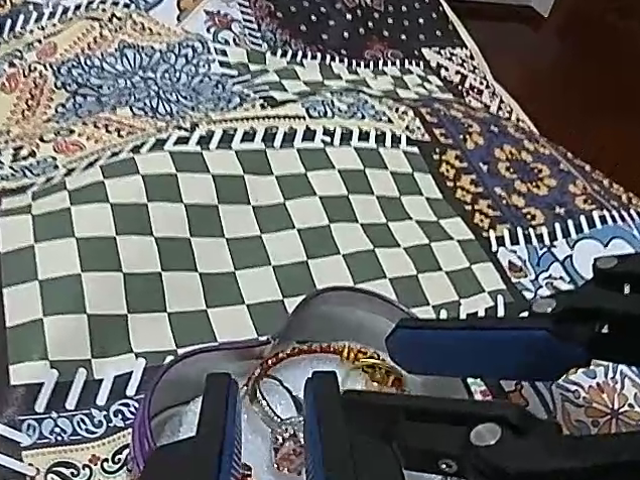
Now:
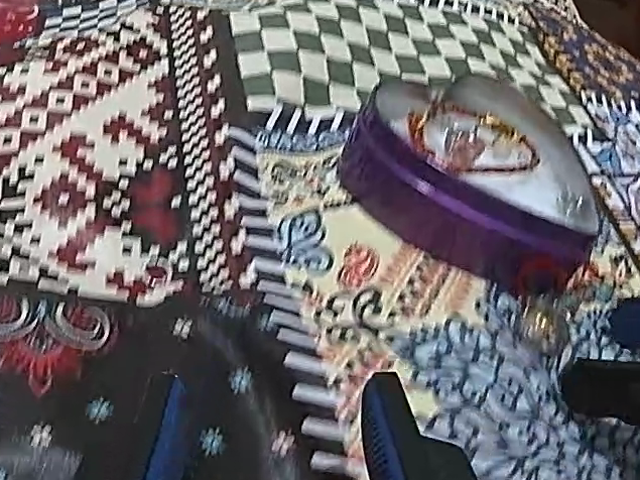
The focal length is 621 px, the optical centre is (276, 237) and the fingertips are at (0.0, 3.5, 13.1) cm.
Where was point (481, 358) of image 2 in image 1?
out of view
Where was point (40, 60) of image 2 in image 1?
out of view
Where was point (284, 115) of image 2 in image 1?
[61, 384]
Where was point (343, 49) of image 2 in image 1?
[149, 254]
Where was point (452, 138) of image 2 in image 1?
[276, 437]
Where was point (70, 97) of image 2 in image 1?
out of view
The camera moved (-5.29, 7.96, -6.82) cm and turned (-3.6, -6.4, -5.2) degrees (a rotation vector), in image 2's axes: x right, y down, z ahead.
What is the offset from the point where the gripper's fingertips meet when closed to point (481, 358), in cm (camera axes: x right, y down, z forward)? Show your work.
Same point in image 1: out of view, so can't triangulate
Estimated depth ≈ 18.5 cm
Right of the camera ≈ 6.4 cm
Down from the camera ≈ 3.8 cm
Offset = (right, down, depth) − fingertips = (6.4, 3.8, 18.5) − (0.0, 3.5, 13.1) = (6.4, 0.3, 5.4) cm
Between the fingers? no
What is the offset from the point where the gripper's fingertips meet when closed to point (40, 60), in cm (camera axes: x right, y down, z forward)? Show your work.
Same point in image 1: out of view, so can't triangulate
Estimated depth ≈ 23.9 cm
Right of the camera ≈ -9.9 cm
Down from the camera ≈ -7.4 cm
Offset = (right, down, depth) − fingertips = (-9.9, -7.4, 23.9) − (0.0, 3.5, 13.1) = (-9.9, -10.9, 10.8) cm
Between the fingers? no
